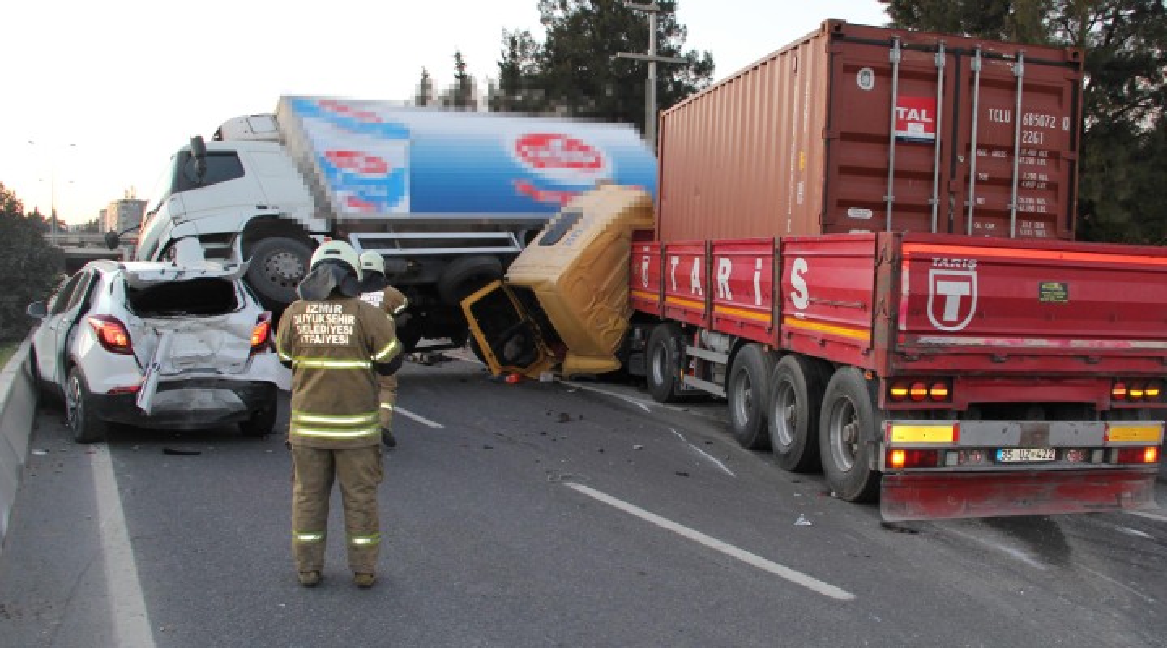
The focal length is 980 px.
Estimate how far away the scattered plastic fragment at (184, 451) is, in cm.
795.1
